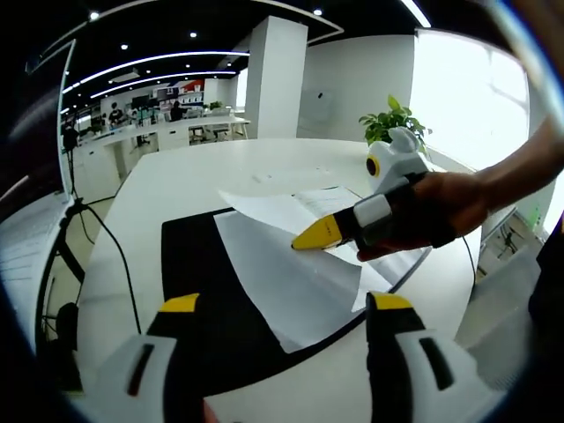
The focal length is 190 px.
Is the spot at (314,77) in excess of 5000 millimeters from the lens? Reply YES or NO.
NO
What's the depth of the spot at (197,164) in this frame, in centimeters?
It's roughly 62.3 centimeters from the lens.
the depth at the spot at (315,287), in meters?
Looks like 0.234 meters.
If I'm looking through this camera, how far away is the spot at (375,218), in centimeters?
Approximately 14.7 centimeters.
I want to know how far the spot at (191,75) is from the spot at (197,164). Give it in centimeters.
approx 698.1 centimeters
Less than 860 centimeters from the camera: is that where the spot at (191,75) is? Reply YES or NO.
YES
